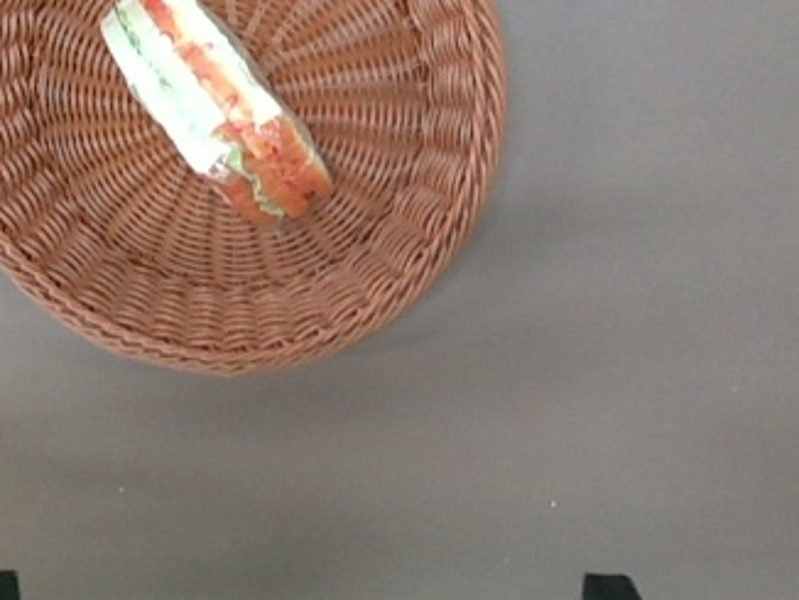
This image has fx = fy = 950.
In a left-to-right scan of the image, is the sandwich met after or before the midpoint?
Before
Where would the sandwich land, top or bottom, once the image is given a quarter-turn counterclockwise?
Bottom
